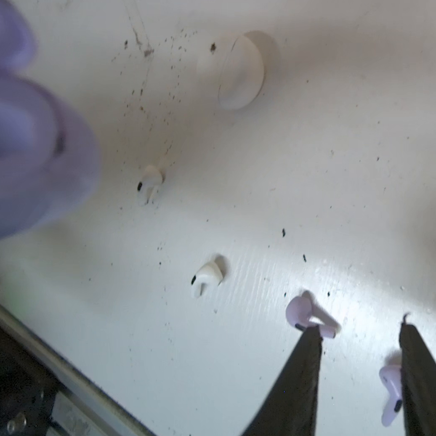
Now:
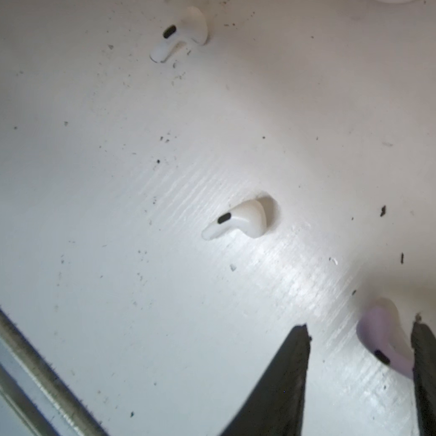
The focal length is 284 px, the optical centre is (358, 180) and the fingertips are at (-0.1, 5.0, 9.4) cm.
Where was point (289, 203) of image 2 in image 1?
[232, 254]
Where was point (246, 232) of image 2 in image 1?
[209, 283]
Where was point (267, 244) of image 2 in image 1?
[229, 286]
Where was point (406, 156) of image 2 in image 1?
[285, 191]
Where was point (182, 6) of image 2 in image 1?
[147, 166]
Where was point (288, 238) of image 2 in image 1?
[238, 277]
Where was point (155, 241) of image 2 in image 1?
[171, 313]
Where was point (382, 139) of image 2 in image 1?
[268, 188]
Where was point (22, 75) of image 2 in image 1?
[86, 245]
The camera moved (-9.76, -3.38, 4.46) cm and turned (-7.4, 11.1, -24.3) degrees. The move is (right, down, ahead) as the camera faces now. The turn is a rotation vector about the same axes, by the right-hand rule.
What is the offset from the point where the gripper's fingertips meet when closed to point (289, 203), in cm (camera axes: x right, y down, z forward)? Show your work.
Match in image 1: (232, 254)
Lens distortion: small
Corrected for the turn = (232, 254) rotated by (7.4, -11.1, 24.3) degrees = (148, 147)
Shift in x = 148 - 289 = -141 px
Pixels from centre = 148 - 358 = -210 px
Depth = (focal length * move right - pixels from centre * move ahead) / shift = (284 * (-9.76) - (-210) * 4.46) / (-141) = (-2771.84 - (-936.6)) / (-141) = -1835.24 / (-141) = 13.0 cm
Right of the camera = (x - centre x) * depth / focal length = (289 - 358) * 13.0 / 284 = -3.2 cm
Down from the camera = (y - centre y) * depth / focal length = (203 - 180) * 13.0 / 284 = 1.1 cm
From the fingertips = (right, down, depth) - fingertips = (-3.2, 1.1, 13.0) - (-0.1, 5.0, 9.4) = (-3.1, -3.9, 3.6) cm
Between the fingers? no
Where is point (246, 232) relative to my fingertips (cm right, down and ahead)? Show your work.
Match in image 1: (209, 283)
Lens distortion: small
Corrected for the turn = (209, 283) rotated by (7.4, -11.1, 24.3) degrees = (110, 166)
Shift in x = 110 - 246 = -136 px
Pixels from centre = 110 - 358 = -248 px
Depth = (focal length * move right - pixels from centre * move ahead) / shift = (284 * (-9.76) - (-248) * 4.46) / (-136) = (-2771.84 - (-1106.08)) / (-136) = -1665.76 / (-136) = 12.2 cm
Right of the camera = (x - centre x) * depth / focal length = (246 - 358) * 12.2 / 284 = -4.8 cm
Down from the camera = (y - centre y) * depth / focal length = (232 - 180) * 12.2 / 284 = 2.2 cm
From the fingertips = (right, down, depth) - fingertips = (-4.8, 2.2, 12.2) - (-0.1, 5.0, 9.4) = (-4.7, -2.8, 2.8) cm
Between the fingers? no
